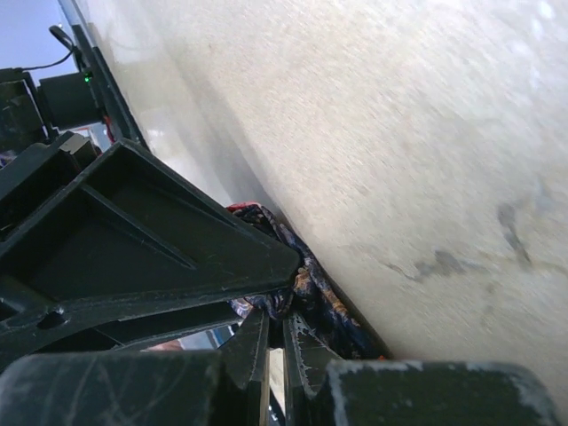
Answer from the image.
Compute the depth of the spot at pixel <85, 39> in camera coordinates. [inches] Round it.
19
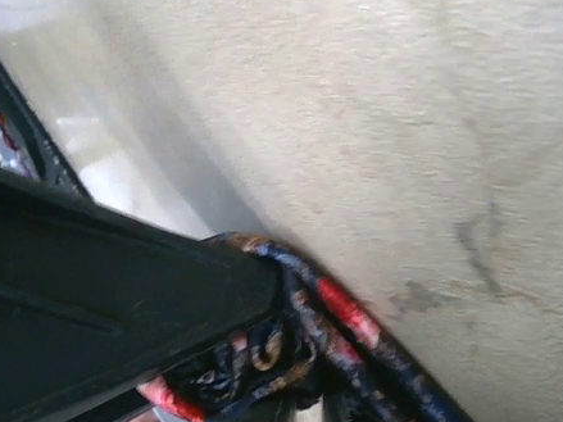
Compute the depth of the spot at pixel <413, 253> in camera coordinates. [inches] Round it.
4
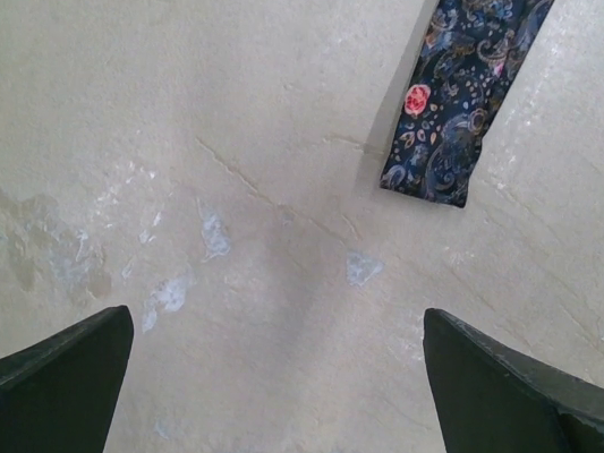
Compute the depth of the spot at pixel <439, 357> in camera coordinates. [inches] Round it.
5
